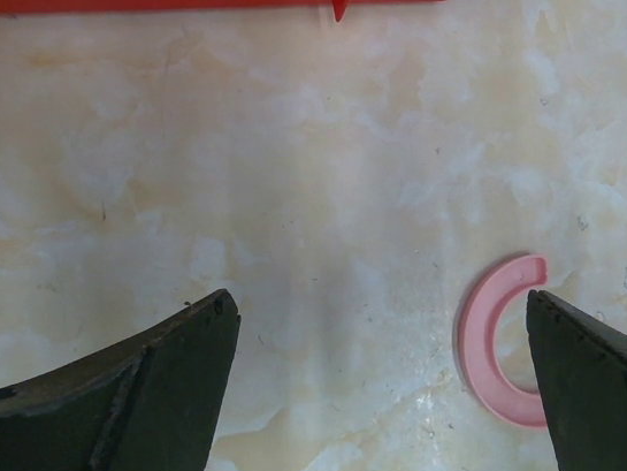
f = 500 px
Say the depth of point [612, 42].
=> Approximately 23.9 cm.
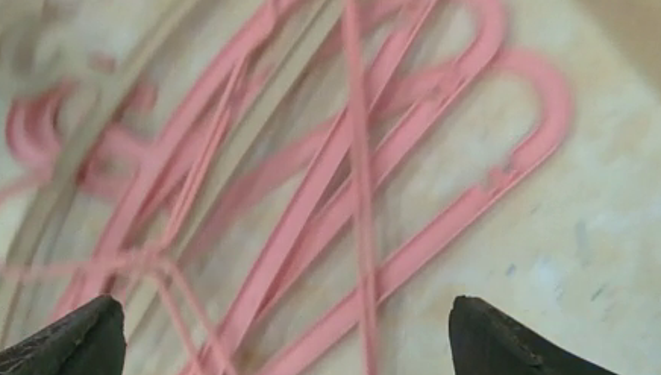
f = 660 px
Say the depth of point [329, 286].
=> Approximately 36.5 cm.
